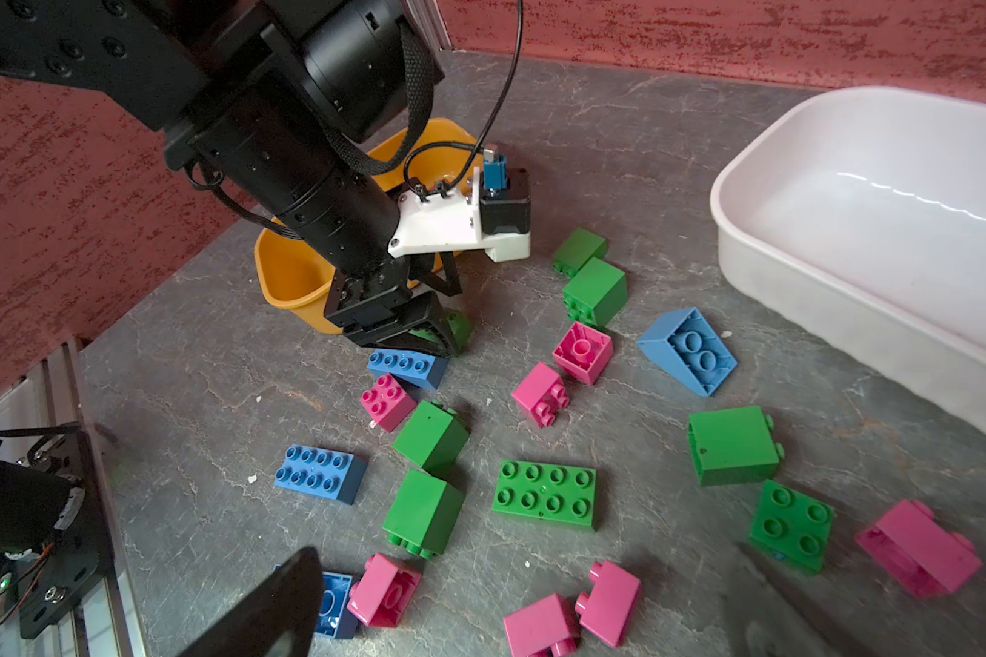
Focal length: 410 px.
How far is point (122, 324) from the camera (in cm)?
55.4
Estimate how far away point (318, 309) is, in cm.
37.2
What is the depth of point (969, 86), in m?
0.352
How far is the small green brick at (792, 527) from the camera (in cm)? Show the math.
Real size ~ 3.5 cm
Edge pixels: (778, 560), (806, 495)
Size in the image = sqrt((806 - 778)**2 + (560 - 495)**2) = 71 px
Depth = focal length * real size / size in the image = 410 * 3.5 / 71 = 20.2 cm
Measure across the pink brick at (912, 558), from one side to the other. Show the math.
Real size ~ 3.3 cm
Edge pixels: (894, 577), (941, 529)
Size in the image = sqrt((941 - 894)**2 + (577 - 529)**2) = 67 px
